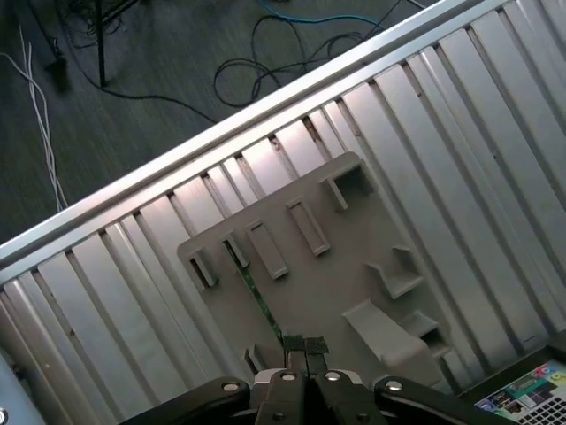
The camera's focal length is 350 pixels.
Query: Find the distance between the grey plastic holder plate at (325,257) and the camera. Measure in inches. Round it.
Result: ~14 in
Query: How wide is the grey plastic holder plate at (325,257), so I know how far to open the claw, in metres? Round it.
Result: ~0.19 m
